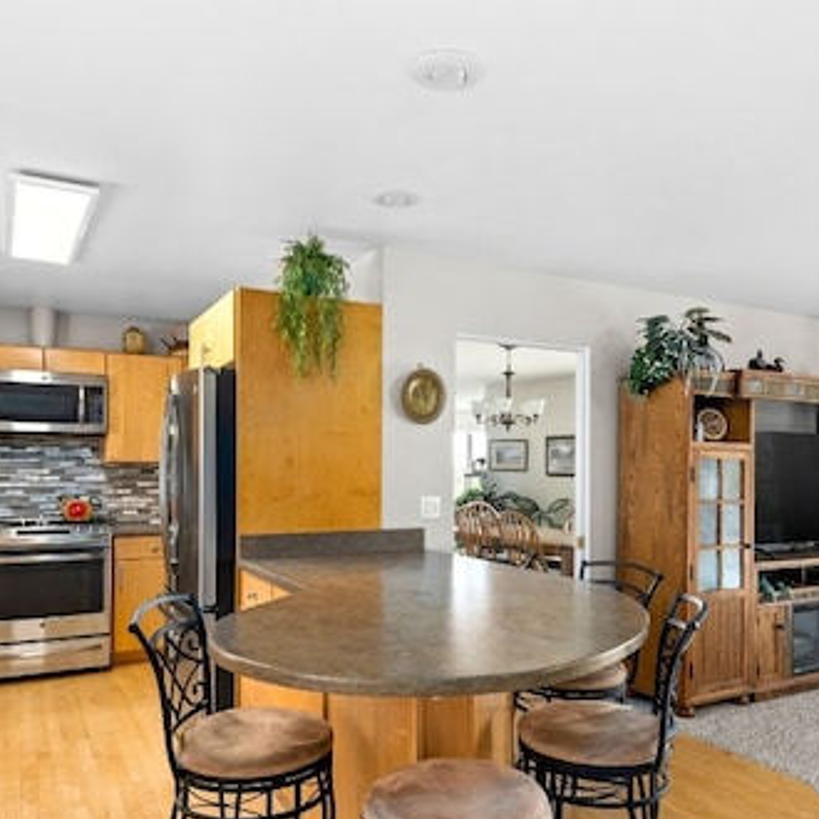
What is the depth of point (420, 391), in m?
3.824
